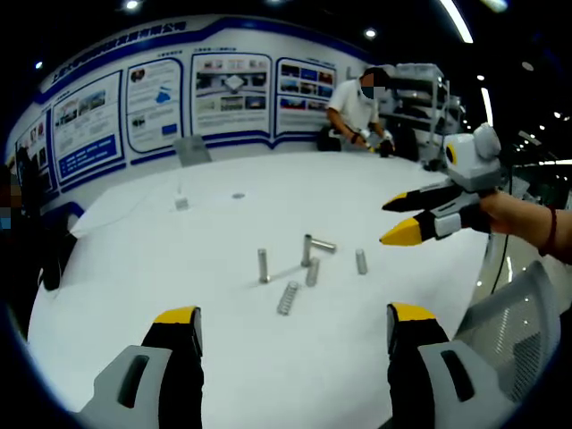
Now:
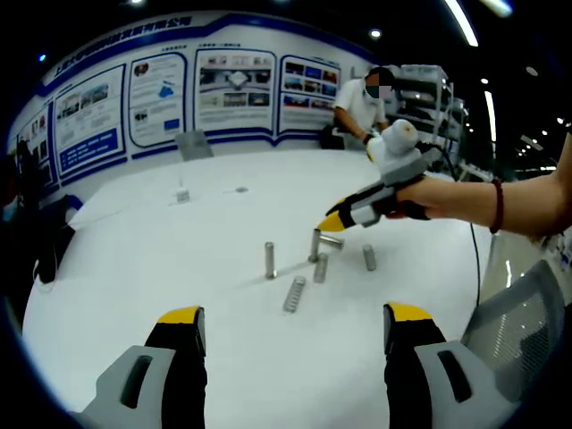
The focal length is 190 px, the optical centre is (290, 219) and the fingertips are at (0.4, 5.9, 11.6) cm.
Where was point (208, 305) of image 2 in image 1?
[205, 307]
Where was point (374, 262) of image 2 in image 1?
[366, 266]
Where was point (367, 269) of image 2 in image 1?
[359, 273]
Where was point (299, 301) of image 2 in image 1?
[291, 305]
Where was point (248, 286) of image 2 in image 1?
[243, 290]
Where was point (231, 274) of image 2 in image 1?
[227, 279]
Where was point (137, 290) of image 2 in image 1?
[138, 295]
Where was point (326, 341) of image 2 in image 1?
[318, 342]
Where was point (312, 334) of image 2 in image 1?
[304, 335]
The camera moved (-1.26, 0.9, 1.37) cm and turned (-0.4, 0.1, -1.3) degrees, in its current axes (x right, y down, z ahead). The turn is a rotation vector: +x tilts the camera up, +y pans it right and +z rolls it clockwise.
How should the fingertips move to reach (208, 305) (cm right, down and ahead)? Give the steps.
Same point in image 1: (205, 307)
Lens distortion: too large to triangulate
Estimated depth ≈ 21.1 cm
Right of the camera ≈ -10.6 cm
Down from the camera ≈ 11.2 cm
Offset = (right, down, depth) - fingertips = (-10.6, 11.2, 21.1) - (0.4, 5.9, 11.6) = (-11.0, 5.3, 9.5) cm
Between the fingers? no
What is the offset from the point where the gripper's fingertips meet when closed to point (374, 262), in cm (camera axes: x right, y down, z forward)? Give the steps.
Same point in image 1: (366, 266)
Lens distortion: too large to triangulate
Estimated depth ≈ 28.6 cm
Right of the camera ≈ 13.9 cm
Down from the camera ≈ 7.2 cm
Offset = (right, down, depth) - fingertips = (13.9, 7.2, 28.6) - (0.4, 5.9, 11.6) = (13.5, 1.3, 17.0) cm
Between the fingers? no
